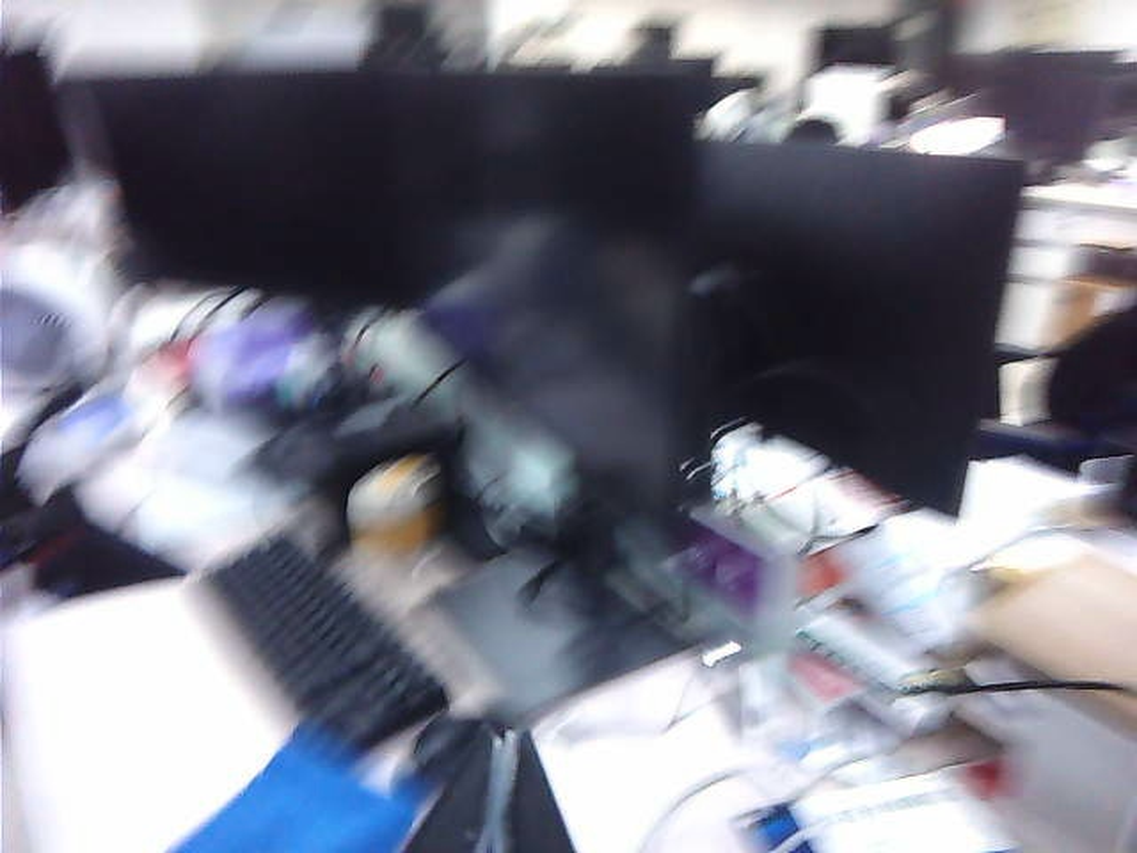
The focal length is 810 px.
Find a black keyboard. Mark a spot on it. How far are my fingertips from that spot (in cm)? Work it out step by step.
Where the fingertips would meet: pixel (503, 738), depth ≈ 9.6 cm
Black keyboard: pixel (352, 679), depth ≈ 77.3 cm
Ahead = object depth - fingertip depth = 77.3 - 9.6 = 67.7 cm
Right of the fingertips ≈ -20.7 cm
Down from the fingertips ≈ 20.7 cm
Total distance = √(ahead² + right² + down²) = √(67.7² + (-20.7)² + 20.7²) = 73.8 cm
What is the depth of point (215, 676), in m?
0.82
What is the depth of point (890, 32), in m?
3.18
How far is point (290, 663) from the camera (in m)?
0.80
